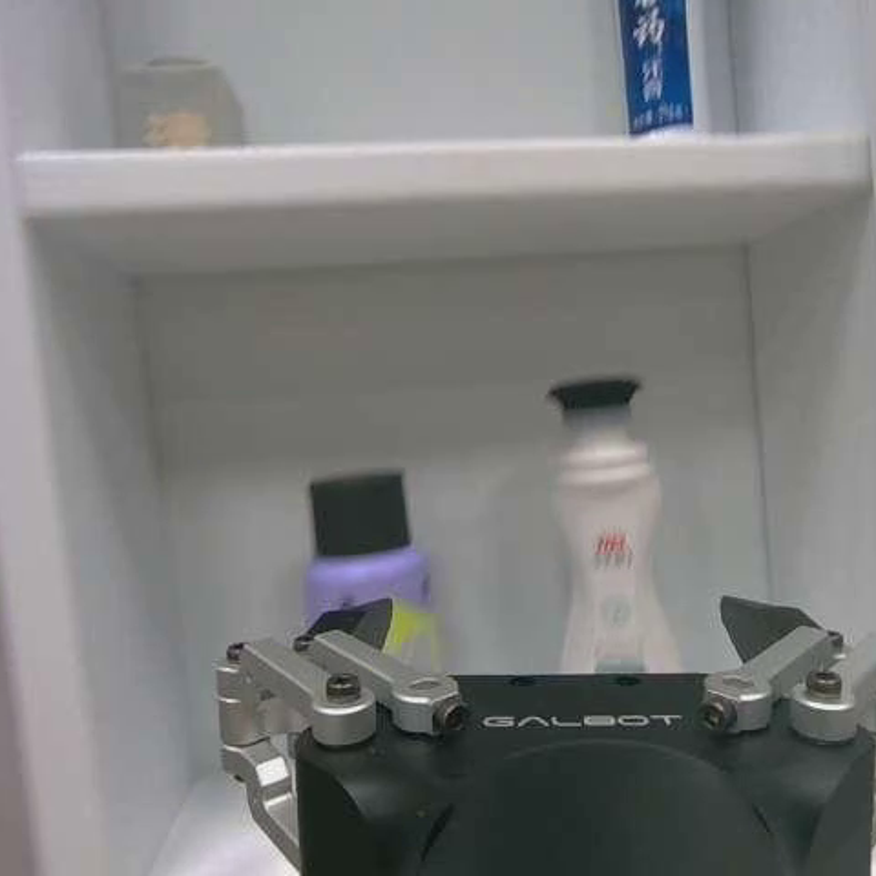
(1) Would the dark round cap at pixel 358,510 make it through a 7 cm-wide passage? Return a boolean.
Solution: true
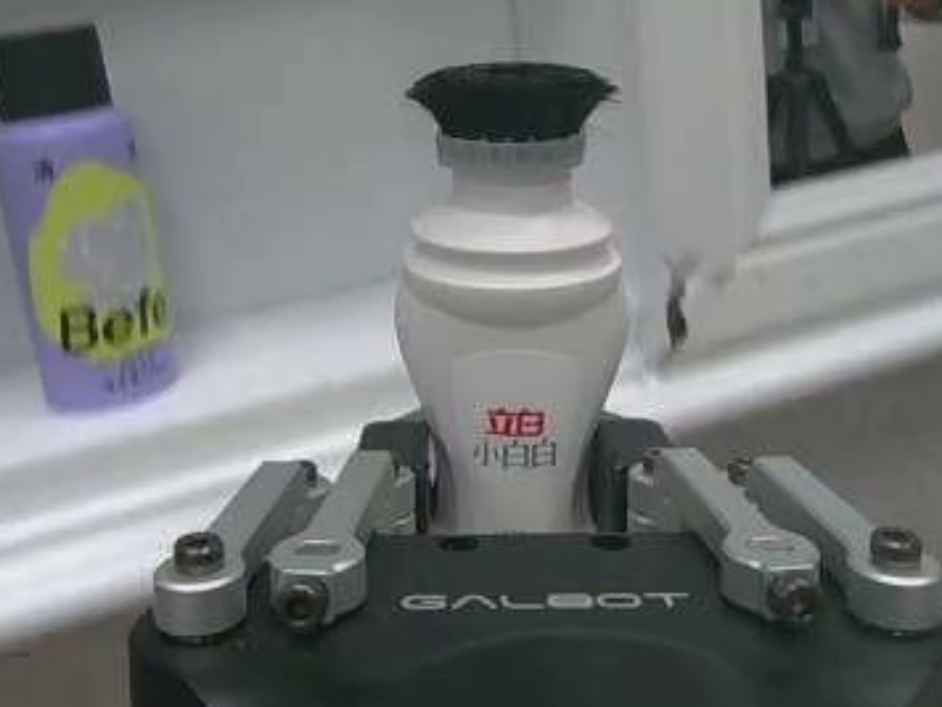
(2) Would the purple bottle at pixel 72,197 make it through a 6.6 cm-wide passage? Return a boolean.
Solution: true
